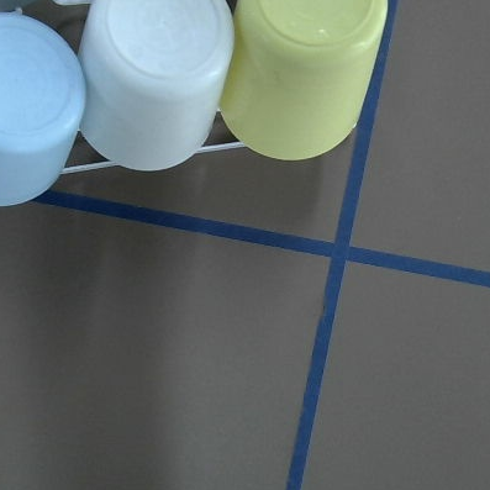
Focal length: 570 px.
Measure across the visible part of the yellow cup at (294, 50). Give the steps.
Physical span ≈ 6.0 cm
Endpoints: (235, 41), (375, 64)
Apparent span = √((375 - 235)² + (64 - 41)²) = 142 px
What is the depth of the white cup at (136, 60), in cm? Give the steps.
Physical span ≈ 5.9 cm
Endpoints: (80, 46), (224, 82)
Apparent span = √((224 - 80)² + (82 - 46)²) = 148 px
Distance = focal length × physical span / apparent span = 570 × 5.9 / 148 = 22.7 cm
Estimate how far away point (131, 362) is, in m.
0.385
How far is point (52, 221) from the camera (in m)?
0.382
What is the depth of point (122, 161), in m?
0.281
